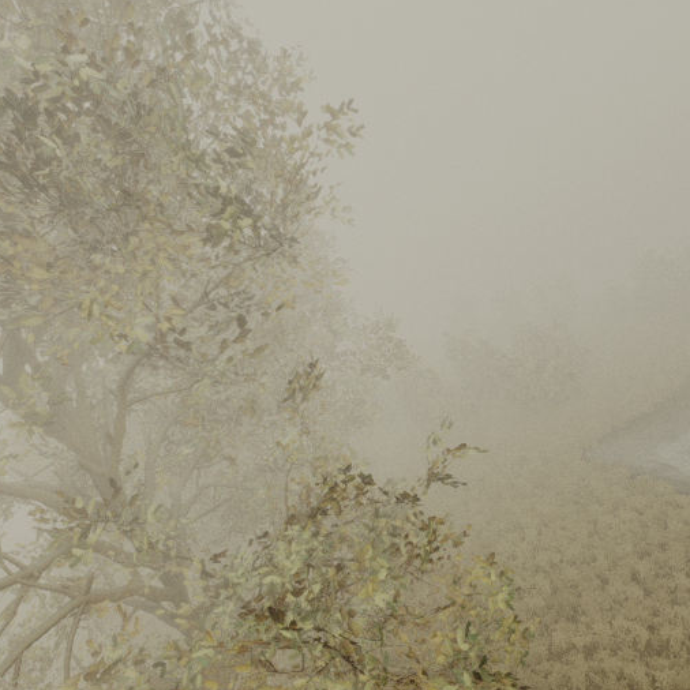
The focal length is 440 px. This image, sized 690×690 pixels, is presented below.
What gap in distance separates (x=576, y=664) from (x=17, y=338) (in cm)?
1459

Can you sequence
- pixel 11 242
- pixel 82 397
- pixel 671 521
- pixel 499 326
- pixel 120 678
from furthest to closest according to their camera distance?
pixel 499 326 → pixel 671 521 → pixel 82 397 → pixel 120 678 → pixel 11 242

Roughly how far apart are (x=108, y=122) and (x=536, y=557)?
16.9 metres

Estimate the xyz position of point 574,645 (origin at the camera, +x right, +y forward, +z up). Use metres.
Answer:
(6.40, 11.65, -8.38)

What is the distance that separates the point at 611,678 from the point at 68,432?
44.2 ft

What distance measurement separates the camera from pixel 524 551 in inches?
603

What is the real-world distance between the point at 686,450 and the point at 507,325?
31.6m

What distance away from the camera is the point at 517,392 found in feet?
88.8

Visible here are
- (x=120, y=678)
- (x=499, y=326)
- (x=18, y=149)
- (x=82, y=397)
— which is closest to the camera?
(x=18, y=149)

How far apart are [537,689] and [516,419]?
1823 centimetres

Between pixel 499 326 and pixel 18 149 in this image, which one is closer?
pixel 18 149

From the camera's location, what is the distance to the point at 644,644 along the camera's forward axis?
10405mm

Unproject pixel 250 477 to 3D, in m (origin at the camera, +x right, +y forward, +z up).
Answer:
(-3.29, 15.33, -4.69)

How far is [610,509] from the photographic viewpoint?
16.0 m

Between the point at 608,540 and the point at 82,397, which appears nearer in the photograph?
the point at 82,397

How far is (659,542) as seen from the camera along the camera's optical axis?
13602mm

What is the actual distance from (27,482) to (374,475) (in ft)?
65.6

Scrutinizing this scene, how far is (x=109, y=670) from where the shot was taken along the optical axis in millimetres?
6177

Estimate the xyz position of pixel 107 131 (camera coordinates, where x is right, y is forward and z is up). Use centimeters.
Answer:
(-264, 506, 237)

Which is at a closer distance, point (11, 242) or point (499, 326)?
point (11, 242)

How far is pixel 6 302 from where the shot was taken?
6.91 meters
